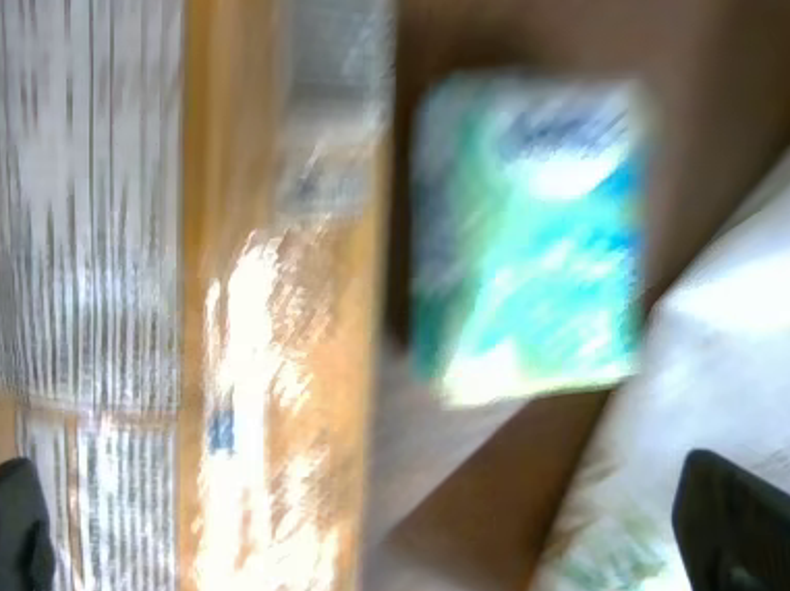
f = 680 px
Estimate the distance between the camera and the green packet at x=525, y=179. Answer in mm. No need to be exact. Format: JSON Answer: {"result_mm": 134}
Should the jaws be shifted right to match up with the green packet? Format: JSON Answer: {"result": true}
